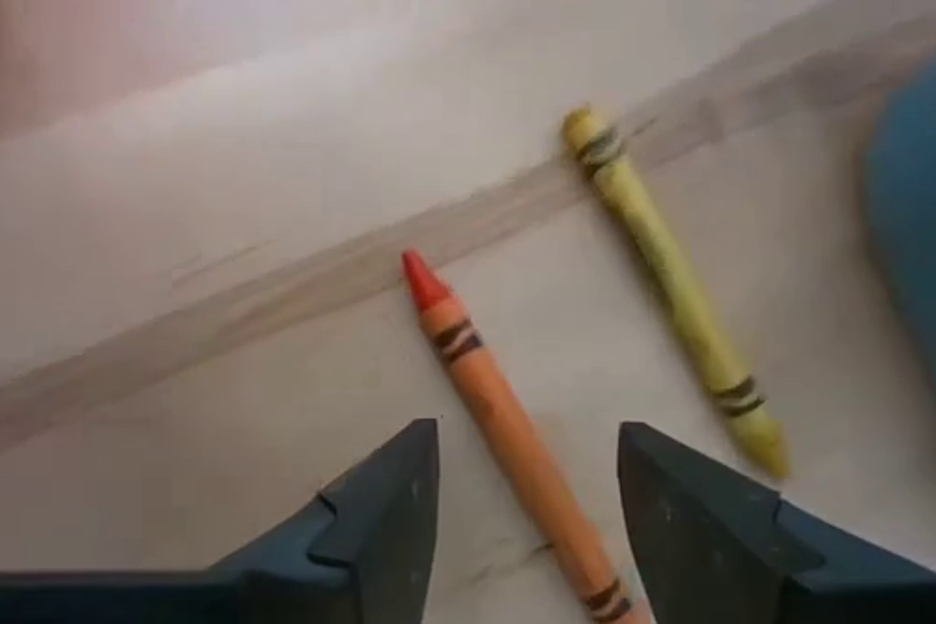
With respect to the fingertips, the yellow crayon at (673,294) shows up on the right side of the frame.
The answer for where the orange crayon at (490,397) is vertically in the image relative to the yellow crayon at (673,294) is down.
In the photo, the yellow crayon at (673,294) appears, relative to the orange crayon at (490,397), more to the right.
